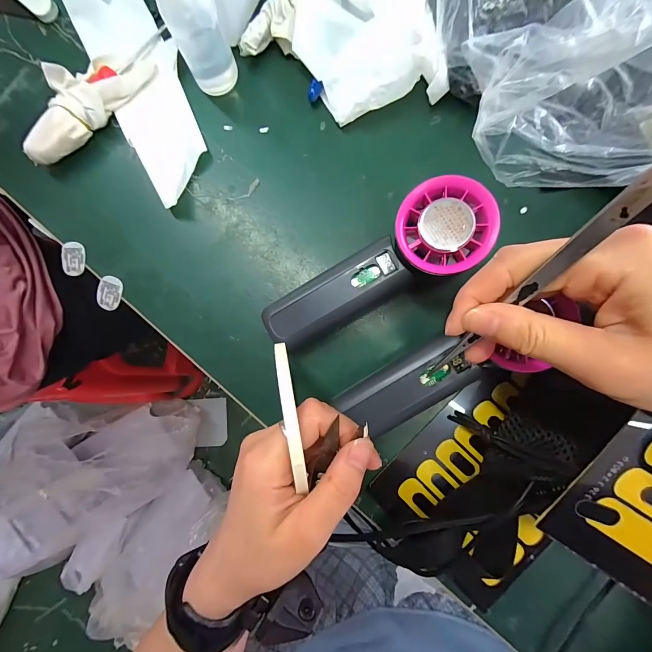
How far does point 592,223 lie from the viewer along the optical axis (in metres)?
0.117

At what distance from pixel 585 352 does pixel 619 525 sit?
0.332 ft

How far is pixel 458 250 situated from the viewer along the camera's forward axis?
7.72 inches

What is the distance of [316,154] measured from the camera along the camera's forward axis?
0.855 feet

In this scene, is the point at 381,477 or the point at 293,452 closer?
the point at 293,452

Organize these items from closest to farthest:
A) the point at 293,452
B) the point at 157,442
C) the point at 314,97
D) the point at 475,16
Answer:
the point at 293,452
the point at 475,16
the point at 314,97
the point at 157,442

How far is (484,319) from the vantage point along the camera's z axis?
5.85 inches

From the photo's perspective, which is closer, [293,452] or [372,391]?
[293,452]

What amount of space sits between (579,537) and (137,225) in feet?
1.137

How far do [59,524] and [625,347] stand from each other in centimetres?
99.6

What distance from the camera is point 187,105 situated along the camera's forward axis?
263 mm

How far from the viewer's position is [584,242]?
12.2cm

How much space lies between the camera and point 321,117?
0.856 feet

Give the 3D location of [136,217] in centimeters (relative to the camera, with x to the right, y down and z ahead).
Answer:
(-15.3, -8.6, 25.7)

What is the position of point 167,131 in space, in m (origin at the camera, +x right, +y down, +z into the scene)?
(-0.128, -0.156, 0.260)

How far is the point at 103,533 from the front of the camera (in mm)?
736

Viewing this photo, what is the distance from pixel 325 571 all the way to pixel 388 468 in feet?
0.624

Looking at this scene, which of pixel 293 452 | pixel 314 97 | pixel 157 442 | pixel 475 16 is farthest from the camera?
pixel 157 442

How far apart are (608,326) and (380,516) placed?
0.614 feet

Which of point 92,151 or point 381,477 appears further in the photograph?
point 92,151

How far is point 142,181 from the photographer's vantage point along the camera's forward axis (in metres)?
0.253

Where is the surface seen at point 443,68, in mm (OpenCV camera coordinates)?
(83, -183, 239)

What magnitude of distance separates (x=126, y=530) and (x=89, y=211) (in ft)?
2.754
